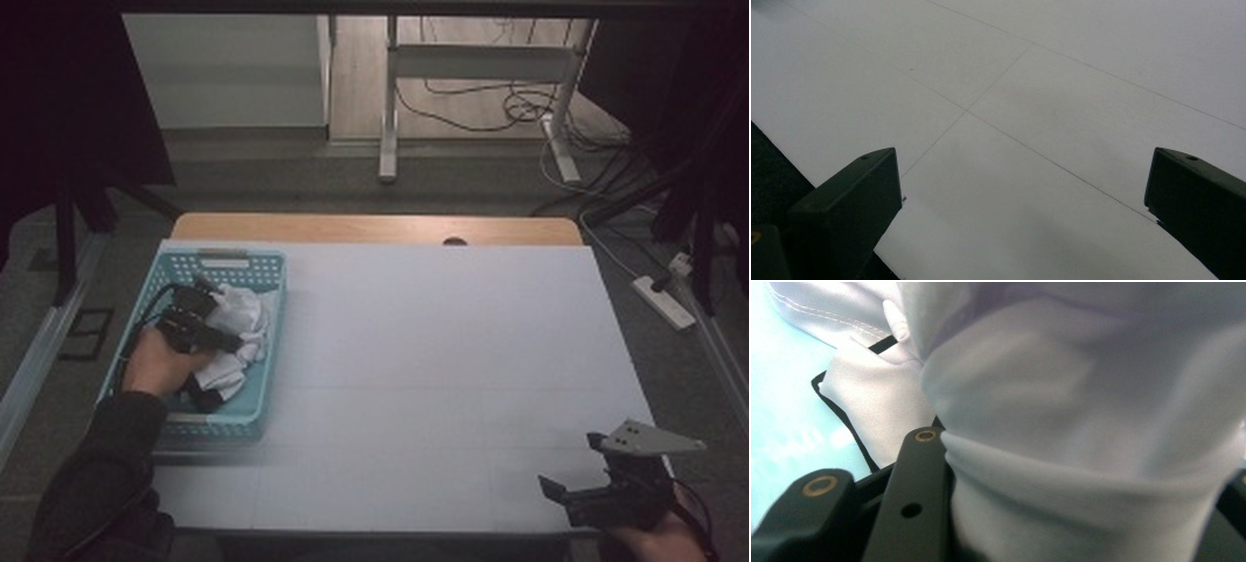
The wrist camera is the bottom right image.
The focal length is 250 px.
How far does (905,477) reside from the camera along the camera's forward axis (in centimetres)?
6.4

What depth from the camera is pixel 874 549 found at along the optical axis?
4.6 centimetres

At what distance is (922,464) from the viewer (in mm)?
69

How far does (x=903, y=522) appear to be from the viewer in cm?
5.1

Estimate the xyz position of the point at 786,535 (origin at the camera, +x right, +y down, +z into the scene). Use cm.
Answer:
(-4.0, 2.2, 4.7)

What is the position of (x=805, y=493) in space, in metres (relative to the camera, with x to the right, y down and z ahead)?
(-0.044, 0.017, 0.057)

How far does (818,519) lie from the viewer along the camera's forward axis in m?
0.05

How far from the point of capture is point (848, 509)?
5.9 cm

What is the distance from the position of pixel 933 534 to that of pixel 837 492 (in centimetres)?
2.7

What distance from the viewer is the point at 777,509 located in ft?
0.17

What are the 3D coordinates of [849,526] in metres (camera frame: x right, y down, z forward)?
(-0.035, 0.025, 0.059)

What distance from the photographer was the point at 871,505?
6.6 cm

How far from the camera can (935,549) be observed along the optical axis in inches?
1.82
